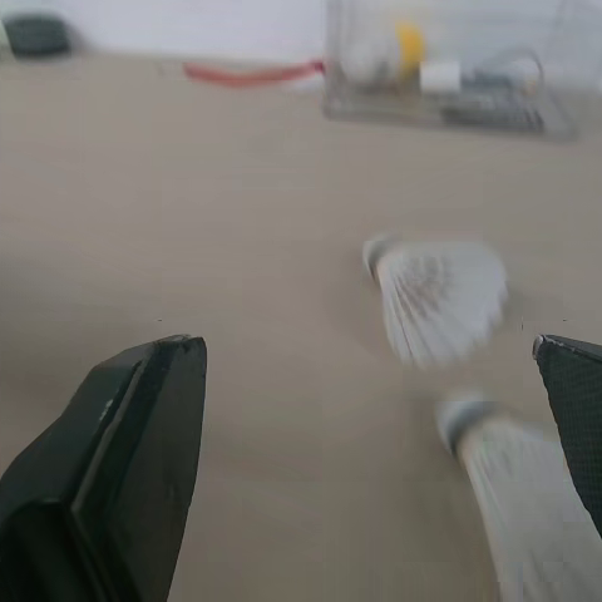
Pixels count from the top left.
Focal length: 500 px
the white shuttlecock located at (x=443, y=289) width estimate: 5.3 cm
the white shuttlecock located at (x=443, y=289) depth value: 21.1 cm
